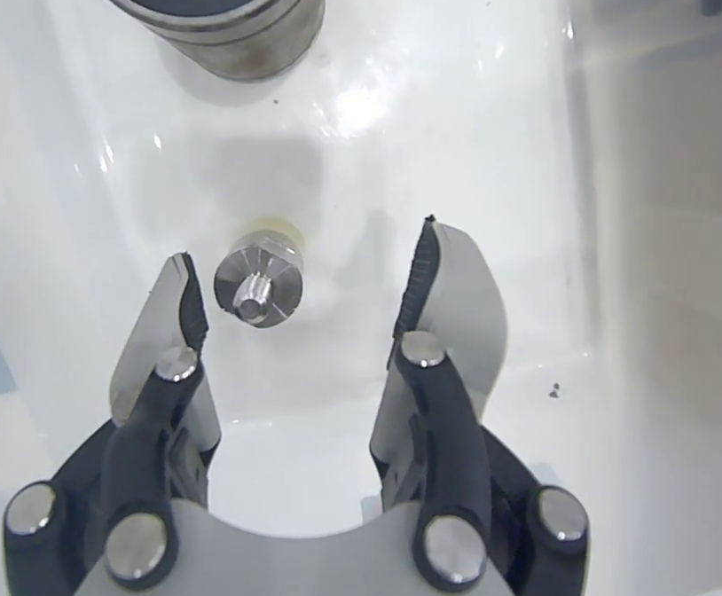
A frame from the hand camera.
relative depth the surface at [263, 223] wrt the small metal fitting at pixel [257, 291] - 0.043 meters
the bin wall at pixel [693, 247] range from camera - 0.126 meters
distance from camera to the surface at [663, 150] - 0.124 meters
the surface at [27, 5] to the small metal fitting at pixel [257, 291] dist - 0.126 meters
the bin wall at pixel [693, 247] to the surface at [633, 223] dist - 0.025 meters
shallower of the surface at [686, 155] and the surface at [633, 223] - The surface at [686, 155]
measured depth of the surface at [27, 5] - 0.116 meters
